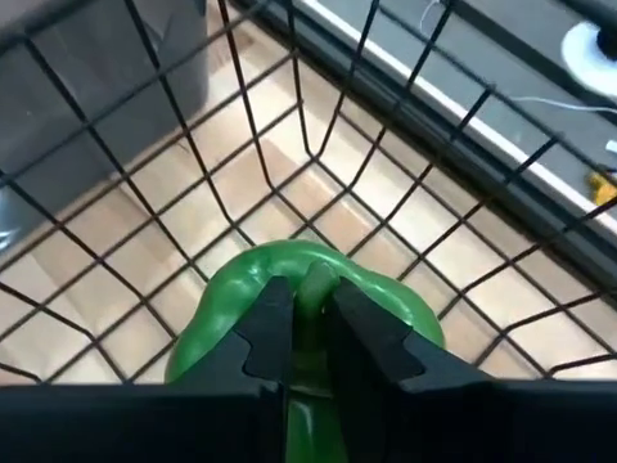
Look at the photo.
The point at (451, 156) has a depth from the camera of 0.220 m.
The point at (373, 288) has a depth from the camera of 0.120 m.
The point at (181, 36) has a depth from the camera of 0.175 m.
